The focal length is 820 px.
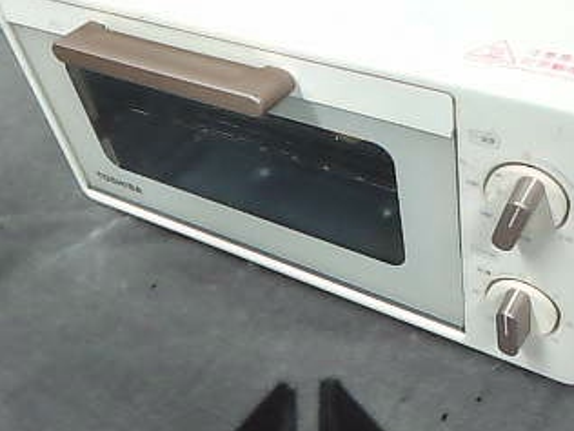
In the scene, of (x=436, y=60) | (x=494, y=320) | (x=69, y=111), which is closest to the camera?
(x=436, y=60)

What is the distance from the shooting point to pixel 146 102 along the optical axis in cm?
49.6

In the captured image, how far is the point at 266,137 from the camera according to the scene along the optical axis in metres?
0.432

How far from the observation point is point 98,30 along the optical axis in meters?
0.431

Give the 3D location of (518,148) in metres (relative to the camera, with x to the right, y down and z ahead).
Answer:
(0.093, -0.027, 0.328)

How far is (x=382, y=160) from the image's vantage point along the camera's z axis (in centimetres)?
38.6

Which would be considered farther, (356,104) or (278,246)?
(278,246)

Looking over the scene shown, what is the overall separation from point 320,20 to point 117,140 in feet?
0.684

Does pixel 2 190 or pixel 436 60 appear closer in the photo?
pixel 436 60

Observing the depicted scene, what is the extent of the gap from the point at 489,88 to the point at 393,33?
58 millimetres

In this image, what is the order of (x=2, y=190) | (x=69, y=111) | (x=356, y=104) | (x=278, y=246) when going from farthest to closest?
(x=2, y=190)
(x=69, y=111)
(x=278, y=246)
(x=356, y=104)

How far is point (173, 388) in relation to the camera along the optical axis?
19.39 inches

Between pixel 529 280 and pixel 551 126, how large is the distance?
94 millimetres

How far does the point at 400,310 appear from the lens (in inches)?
18.39

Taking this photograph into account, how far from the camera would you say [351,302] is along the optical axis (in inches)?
20.29

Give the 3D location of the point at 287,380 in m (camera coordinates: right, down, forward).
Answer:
(0.001, 0.098, 0.482)

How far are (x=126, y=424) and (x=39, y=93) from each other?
0.712ft

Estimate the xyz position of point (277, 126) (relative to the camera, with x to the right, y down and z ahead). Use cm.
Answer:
(-0.5, -4.5, 41.7)

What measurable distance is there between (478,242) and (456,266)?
0.028 metres

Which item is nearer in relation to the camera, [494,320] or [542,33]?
[542,33]

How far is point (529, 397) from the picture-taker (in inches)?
17.59

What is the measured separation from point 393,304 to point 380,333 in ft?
0.105

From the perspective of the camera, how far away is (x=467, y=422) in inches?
17.44
